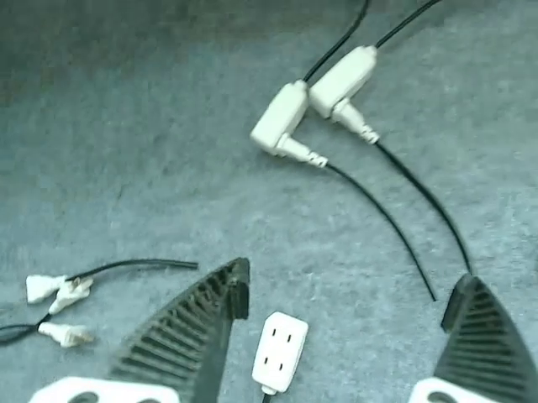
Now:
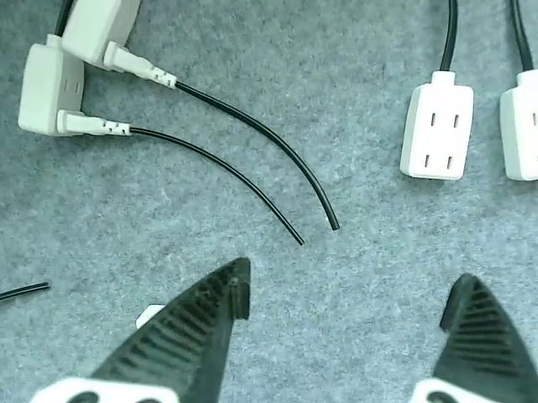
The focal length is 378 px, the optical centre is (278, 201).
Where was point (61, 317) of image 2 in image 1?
hidden
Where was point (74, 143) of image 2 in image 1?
[271, 160]
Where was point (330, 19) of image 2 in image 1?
[514, 131]
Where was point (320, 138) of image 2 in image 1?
[477, 217]
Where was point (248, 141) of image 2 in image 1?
[413, 202]
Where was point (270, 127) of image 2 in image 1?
[437, 196]
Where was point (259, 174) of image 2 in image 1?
[412, 230]
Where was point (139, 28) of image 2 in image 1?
[357, 95]
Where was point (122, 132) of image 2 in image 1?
[319, 163]
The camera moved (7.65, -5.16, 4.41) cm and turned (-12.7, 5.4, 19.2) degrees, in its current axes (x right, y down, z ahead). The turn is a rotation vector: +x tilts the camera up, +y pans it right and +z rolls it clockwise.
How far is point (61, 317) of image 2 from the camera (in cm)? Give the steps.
Same point in image 1: hidden, so can't triangulate
Depth by eye ≈ 27.3 cm
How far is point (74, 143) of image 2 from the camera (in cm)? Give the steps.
Same point in image 1: (271, 160)
Lens distortion: small
With the camera's turn undone = (271, 160) rotated by (12.7, -5.4, -19.2) degrees = (206, 84)
Disparity in x = 206 - 74 = 132 px
Pixels from centre = 206 - 278 = -72 px
Depth = (focal length · move right - pixels from centre · move ahead) / disparity = (378 · 7.65 - (-72) · 4.41) / 132 = (2891.7 - (-317.52)) / 132 = 3209.22 / 132 = 24.3 cm
